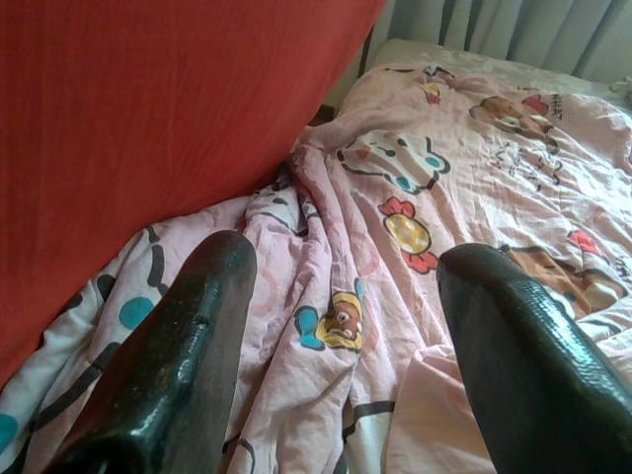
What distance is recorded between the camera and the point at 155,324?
6.4cm

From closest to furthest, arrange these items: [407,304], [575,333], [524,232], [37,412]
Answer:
1. [575,333]
2. [37,412]
3. [407,304]
4. [524,232]

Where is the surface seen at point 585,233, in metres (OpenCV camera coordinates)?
(0.416, -0.008, 0.619)

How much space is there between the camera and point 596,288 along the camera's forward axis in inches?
20.53

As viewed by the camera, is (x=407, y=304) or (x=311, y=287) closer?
(x=311, y=287)

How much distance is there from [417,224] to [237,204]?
253 mm

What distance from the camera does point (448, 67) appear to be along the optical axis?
1.10 meters

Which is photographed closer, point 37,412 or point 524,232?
point 37,412

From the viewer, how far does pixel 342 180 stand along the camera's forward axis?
630 mm

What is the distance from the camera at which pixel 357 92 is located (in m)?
0.95

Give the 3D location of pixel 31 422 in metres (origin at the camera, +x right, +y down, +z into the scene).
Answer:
(-0.172, 0.110, 0.241)

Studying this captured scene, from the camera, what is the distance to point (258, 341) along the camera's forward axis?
1.057 ft

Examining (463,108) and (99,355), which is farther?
(463,108)

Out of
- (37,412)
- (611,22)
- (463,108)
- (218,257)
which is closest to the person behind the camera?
(218,257)

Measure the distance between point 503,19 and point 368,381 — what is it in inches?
49.00

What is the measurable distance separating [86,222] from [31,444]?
13.8cm

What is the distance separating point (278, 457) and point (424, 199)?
0.43 m

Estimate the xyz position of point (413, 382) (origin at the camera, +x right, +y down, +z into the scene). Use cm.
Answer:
(8.5, 12.8, 35.6)

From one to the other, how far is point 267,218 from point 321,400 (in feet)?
0.69

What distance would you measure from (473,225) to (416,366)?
30.1 cm

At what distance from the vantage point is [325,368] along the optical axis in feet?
1.08

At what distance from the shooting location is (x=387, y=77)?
3.141 feet

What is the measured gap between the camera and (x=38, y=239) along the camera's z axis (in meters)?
0.19
